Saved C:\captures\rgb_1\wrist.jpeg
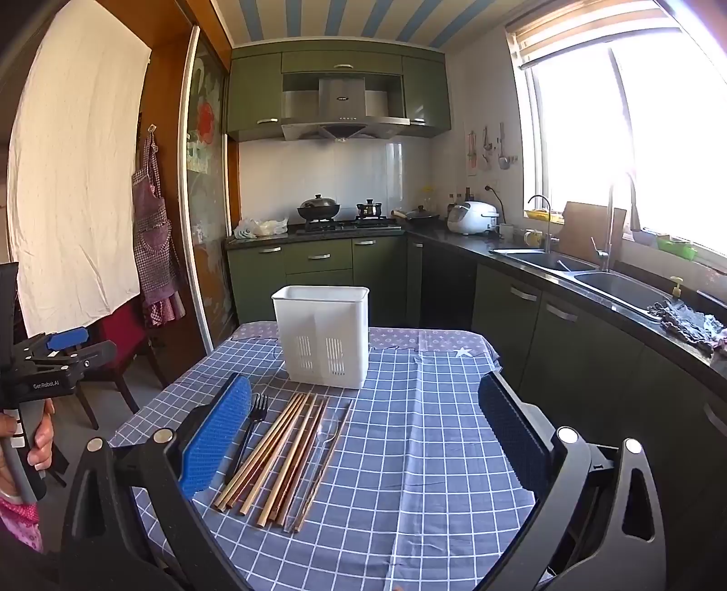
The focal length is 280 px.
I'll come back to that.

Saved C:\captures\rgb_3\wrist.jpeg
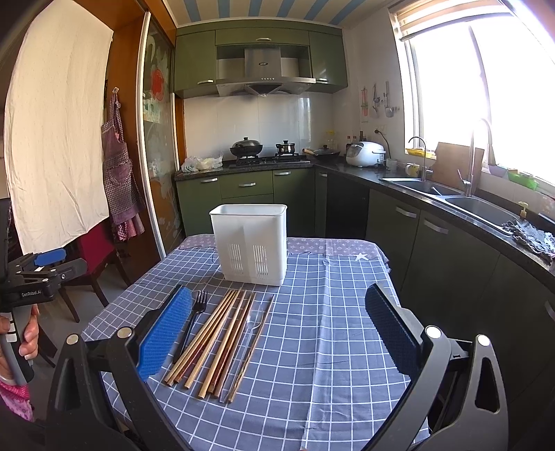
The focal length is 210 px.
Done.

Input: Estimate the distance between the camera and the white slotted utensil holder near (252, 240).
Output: 0.397 metres
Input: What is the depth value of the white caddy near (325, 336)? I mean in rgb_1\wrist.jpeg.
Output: 0.415 metres
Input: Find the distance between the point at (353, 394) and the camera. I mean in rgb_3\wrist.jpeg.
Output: 0.200 metres
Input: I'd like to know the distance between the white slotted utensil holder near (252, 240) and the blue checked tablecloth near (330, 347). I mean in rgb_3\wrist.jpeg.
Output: 0.233 metres
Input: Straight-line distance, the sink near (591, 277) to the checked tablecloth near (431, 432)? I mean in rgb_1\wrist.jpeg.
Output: 0.900 metres
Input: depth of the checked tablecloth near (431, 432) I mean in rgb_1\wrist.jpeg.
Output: 0.343 metres
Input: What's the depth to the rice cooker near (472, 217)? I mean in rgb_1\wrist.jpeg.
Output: 1.574 metres
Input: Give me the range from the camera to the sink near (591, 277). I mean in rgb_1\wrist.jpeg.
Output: 0.765 metres
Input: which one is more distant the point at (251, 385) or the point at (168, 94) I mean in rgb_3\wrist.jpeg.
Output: the point at (168, 94)
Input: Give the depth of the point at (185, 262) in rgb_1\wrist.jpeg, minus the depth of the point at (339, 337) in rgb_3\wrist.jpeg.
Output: 0.915 metres
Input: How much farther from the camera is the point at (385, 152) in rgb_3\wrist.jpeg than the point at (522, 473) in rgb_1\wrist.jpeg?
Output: 1.488 metres
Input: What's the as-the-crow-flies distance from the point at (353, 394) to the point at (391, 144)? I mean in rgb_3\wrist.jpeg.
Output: 1.833 metres
